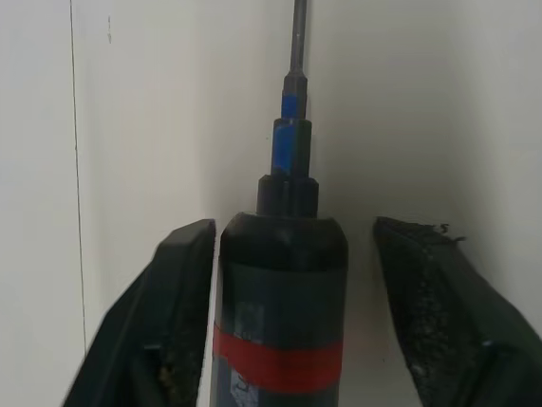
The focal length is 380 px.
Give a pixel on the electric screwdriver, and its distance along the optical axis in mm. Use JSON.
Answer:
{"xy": [280, 348], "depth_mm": 82}

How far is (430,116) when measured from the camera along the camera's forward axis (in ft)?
0.315

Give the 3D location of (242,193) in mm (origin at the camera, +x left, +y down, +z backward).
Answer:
(9, -3, -118)

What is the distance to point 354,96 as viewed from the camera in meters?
0.101

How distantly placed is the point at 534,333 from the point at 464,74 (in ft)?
0.203

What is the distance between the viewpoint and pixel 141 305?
65 mm

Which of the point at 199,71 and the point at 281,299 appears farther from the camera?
the point at 199,71

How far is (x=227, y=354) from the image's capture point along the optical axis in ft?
0.293

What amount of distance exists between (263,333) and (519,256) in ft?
0.201

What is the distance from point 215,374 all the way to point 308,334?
28 mm

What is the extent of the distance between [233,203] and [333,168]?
0.116ft

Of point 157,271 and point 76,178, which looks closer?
point 157,271

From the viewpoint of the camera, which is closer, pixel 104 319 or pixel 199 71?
pixel 104 319

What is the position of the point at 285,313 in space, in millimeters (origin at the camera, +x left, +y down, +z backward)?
(-3, 24, -82)

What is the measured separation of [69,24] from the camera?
0.531ft

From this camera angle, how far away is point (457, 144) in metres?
0.094

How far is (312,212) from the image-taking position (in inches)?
3.62

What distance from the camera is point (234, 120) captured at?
0.392 feet
